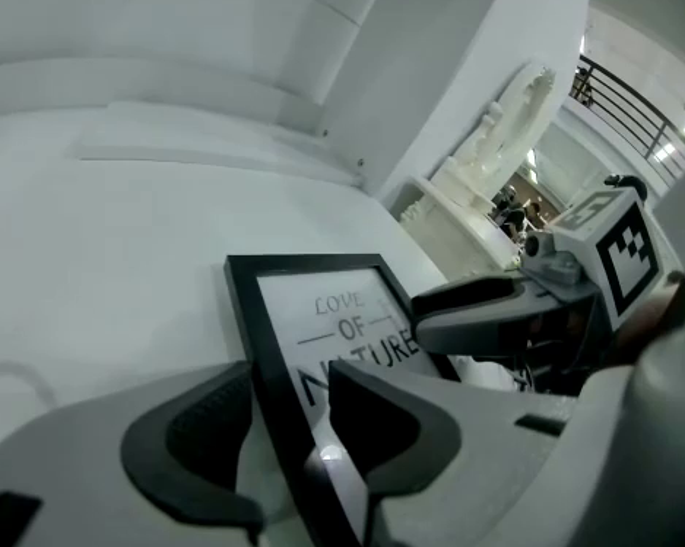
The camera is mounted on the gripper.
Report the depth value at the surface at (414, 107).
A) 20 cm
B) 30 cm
B)
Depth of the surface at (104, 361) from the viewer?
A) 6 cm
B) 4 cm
A)
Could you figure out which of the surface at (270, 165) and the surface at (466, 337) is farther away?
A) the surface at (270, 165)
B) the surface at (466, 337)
A)
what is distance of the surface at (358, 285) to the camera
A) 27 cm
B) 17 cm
B)
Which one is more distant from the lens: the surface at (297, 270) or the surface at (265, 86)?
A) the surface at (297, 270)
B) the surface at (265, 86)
B)
